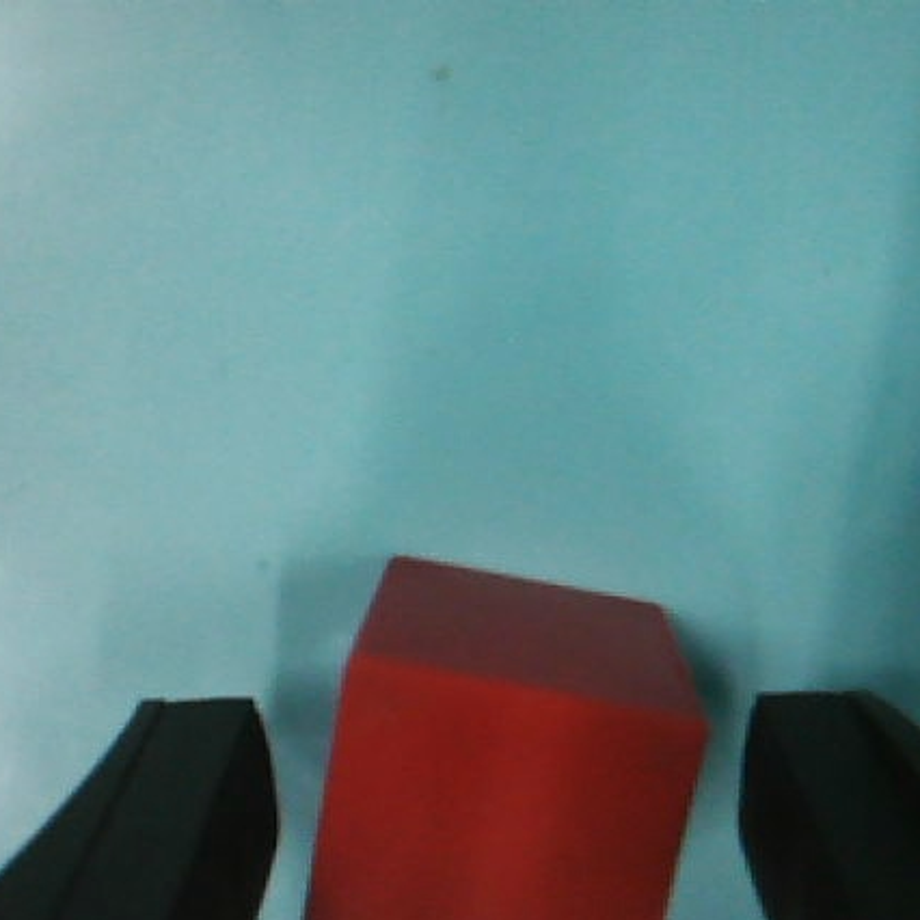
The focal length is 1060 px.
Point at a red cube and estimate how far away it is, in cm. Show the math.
Position in the image: (515, 761)
Endpoints: (331, 767), (684, 833)
Size in the image = sqrt((684 - 331)**2 + (833 - 767)**2) = 359 px
True size ~ 3.9 cm
Distance from the camera = focal length * true size / size in the image = 1060 * 3.9 / 359 = 11.5 cm
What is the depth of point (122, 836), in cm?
9.3
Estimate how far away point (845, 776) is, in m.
0.104
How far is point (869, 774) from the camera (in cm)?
10.5
